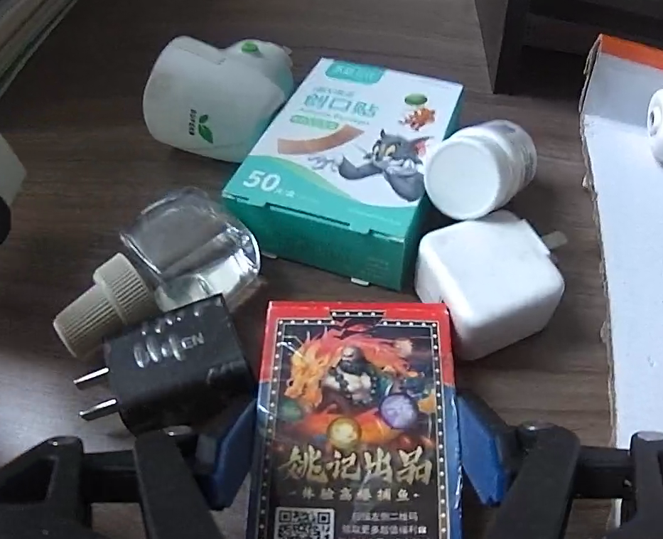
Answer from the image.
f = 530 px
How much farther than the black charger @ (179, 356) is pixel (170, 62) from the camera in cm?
4.8cm
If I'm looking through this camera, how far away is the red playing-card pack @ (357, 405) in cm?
13.2cm
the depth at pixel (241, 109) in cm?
21.0cm
